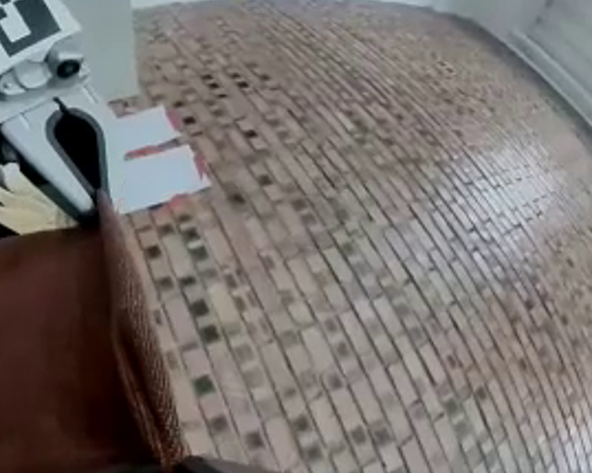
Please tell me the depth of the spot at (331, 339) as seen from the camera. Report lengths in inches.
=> 34.0 inches.
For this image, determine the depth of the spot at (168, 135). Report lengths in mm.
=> 1114 millimeters.
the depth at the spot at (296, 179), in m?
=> 1.149 meters.
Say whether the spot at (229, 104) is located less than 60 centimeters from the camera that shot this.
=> No.
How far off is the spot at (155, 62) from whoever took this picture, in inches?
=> 54.3 inches.
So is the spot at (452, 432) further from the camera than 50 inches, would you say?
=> No.
